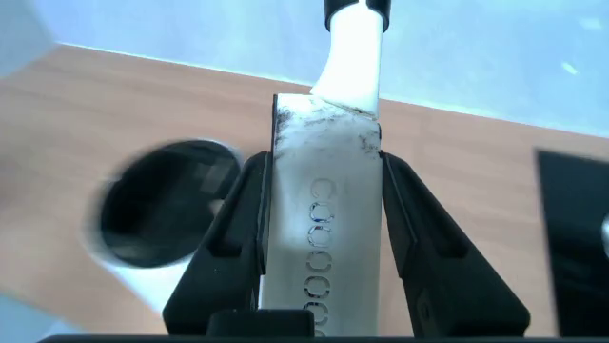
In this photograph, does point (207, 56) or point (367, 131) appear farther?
point (207, 56)

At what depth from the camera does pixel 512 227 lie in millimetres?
473

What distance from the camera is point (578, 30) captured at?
1.426 ft

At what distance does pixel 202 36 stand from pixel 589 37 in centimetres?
72.4

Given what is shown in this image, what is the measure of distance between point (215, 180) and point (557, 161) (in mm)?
589

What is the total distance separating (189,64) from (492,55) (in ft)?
2.271

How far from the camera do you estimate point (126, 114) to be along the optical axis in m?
0.760

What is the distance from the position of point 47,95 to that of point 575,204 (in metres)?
1.237

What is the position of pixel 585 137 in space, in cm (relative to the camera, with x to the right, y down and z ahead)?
(51.2, -6.5, 55.2)

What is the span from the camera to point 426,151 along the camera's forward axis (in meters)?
0.594

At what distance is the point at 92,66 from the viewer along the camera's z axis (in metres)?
0.919

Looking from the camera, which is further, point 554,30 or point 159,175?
point 554,30

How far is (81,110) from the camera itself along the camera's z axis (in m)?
0.789

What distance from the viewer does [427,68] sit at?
1.842 ft

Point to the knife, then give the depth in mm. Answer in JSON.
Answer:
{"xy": [327, 181], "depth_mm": 124}

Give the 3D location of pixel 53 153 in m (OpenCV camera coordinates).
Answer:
(-0.547, -0.043, 0.674)

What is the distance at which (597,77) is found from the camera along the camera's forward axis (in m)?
0.467

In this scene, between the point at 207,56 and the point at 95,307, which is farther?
the point at 207,56
